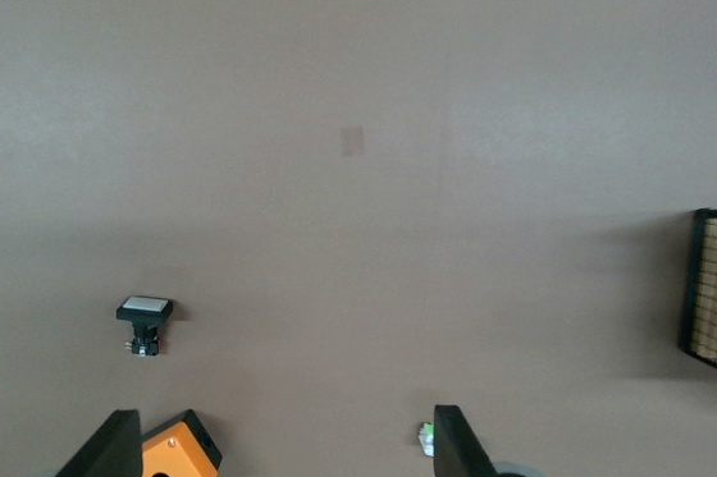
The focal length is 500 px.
What is the two-direction offset between the gripper axis and the orange box at <182, 457> in millimetres? Roughly is fine. Reply in plain English. Lining the jaws up with the orange box at <182, 457> requires a translation of 130 mm left and 193 mm down.
How far forward must the end effector still travel before its fingertips draw even with the orange box at <182, 457> in millimetres? Roughly is fine. Reply in plain English. Projected onto the approach axis, the distance from the fingertips to the orange box at <182, 457> comes to 315 mm.
